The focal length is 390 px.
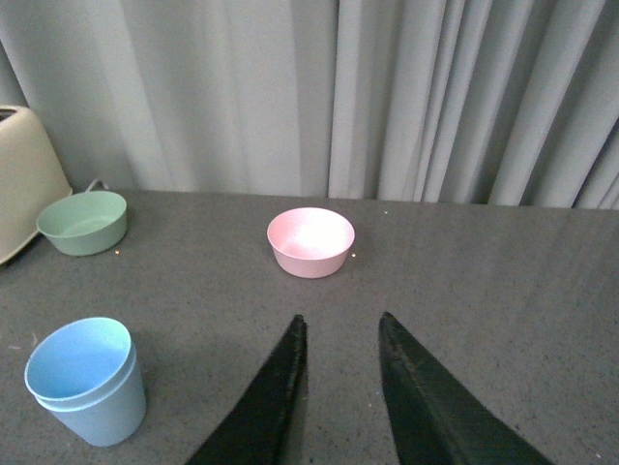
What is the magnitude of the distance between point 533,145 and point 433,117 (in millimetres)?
180

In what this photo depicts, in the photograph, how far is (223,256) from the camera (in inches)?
21.85

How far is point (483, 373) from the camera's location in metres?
0.406

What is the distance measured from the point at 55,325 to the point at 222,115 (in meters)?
0.386

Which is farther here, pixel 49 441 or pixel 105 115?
pixel 105 115

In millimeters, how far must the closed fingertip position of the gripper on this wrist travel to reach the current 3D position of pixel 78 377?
336

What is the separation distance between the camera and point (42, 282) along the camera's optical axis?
503 millimetres

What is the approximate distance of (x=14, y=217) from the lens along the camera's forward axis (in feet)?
1.765

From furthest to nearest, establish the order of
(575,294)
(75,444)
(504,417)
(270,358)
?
(575,294)
(504,417)
(75,444)
(270,358)

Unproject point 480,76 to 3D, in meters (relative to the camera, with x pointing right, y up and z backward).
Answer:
(0.254, 0.240, -0.569)

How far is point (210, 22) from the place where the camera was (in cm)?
54.0

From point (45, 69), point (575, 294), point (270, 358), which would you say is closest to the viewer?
point (270, 358)

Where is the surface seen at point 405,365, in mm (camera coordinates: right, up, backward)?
(19, -26, -77)

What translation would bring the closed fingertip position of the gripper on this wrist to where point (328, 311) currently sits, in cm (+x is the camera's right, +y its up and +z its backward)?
(1.5, -6.8, -37.2)

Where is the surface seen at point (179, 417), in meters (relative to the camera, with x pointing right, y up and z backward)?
(-0.122, -0.169, -0.359)

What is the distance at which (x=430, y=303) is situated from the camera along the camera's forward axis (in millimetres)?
488

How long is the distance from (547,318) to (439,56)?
1.222 feet

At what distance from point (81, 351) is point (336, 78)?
468mm

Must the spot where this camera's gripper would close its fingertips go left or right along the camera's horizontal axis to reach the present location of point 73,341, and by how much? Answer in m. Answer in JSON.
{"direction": "left", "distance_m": 0.214}

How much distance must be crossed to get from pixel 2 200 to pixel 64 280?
5.59 inches

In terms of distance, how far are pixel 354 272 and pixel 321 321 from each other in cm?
10.2

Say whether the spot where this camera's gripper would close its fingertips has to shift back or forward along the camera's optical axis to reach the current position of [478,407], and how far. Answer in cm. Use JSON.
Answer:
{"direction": "back", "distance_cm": 3.4}

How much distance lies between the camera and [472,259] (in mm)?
565

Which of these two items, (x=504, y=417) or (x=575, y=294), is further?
(x=575, y=294)

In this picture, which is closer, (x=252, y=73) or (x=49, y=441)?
(x=49, y=441)

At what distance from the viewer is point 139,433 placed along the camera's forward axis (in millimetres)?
346

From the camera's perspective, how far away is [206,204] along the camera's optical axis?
0.670 metres
